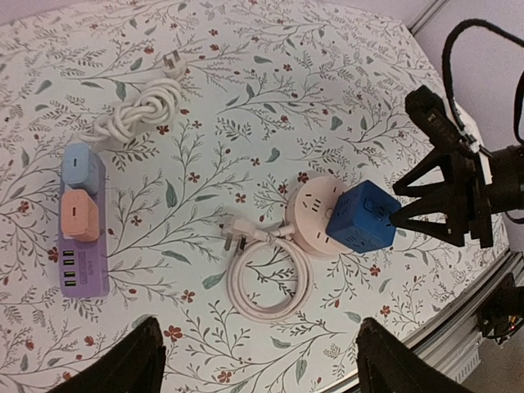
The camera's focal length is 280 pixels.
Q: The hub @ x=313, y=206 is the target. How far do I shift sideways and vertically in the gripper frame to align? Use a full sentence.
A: Aligning the claw with the hub @ x=313, y=206 in the tool frame takes 65 mm right and 70 mm down.
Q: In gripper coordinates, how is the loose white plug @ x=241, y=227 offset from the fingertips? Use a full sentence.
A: In the end effector's own frame, reaching the loose white plug @ x=241, y=227 takes a move of 21 mm left, 76 mm down and 199 mm forward.
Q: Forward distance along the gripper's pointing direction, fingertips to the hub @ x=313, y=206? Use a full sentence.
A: The hub @ x=313, y=206 lies ahead of the gripper tips, along the gripper axis, by 235 mm.
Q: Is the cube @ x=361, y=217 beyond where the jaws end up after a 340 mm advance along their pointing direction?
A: no
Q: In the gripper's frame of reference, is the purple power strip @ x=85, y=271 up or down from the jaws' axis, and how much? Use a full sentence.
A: For the arm to point straight at the purple power strip @ x=85, y=271, its up/down shift in the tool frame is 85 mm down.
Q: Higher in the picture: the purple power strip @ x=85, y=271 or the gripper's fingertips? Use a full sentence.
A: In the picture, the purple power strip @ x=85, y=271 appears higher than the gripper's fingertips.
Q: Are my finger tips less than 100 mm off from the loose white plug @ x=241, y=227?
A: no
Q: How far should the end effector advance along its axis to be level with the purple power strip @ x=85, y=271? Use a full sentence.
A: To be level with the purple power strip @ x=85, y=271, the gripper must still advance 119 mm.
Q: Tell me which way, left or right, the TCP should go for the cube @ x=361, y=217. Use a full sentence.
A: The cube @ x=361, y=217 lies to the gripper's right.
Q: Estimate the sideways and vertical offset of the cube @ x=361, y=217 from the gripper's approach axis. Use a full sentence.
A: To line the gripper up with the cube @ x=361, y=217 in its own frame, it should move 107 mm right and 56 mm down.
